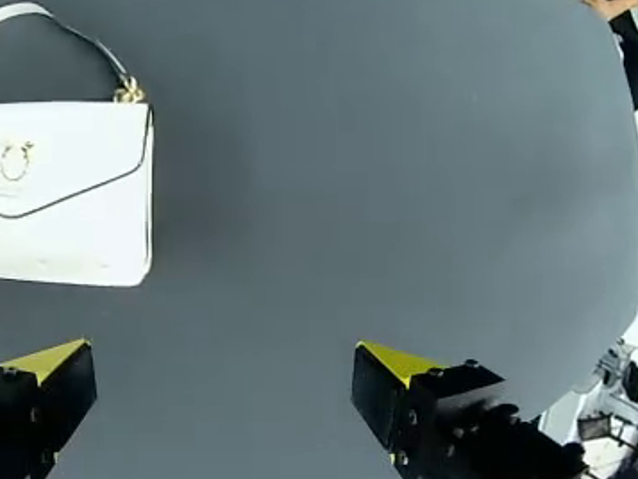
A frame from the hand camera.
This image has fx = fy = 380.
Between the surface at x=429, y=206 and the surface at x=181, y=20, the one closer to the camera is the surface at x=181, y=20.
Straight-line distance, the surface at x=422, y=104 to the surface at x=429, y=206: 104mm.
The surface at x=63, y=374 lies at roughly 77mm from the camera.
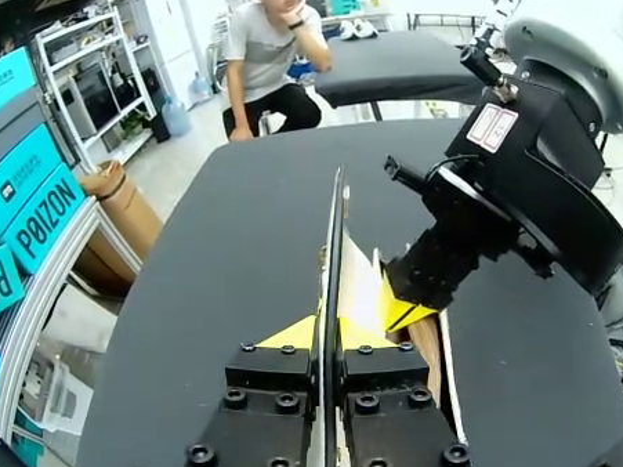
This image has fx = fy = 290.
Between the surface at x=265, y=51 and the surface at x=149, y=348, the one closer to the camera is the surface at x=149, y=348.
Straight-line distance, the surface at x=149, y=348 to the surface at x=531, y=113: 458mm.
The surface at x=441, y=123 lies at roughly 601mm from the camera.
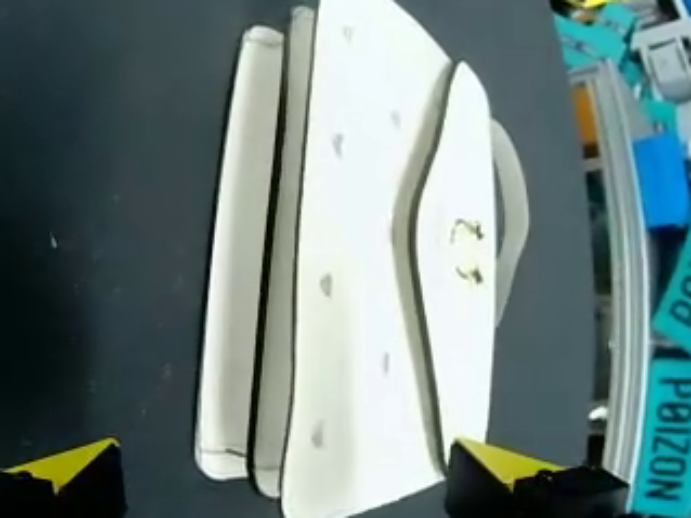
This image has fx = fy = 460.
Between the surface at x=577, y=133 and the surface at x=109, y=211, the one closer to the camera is the surface at x=109, y=211.
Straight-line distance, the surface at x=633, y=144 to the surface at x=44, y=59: 1035mm.
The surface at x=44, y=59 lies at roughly 133mm from the camera.
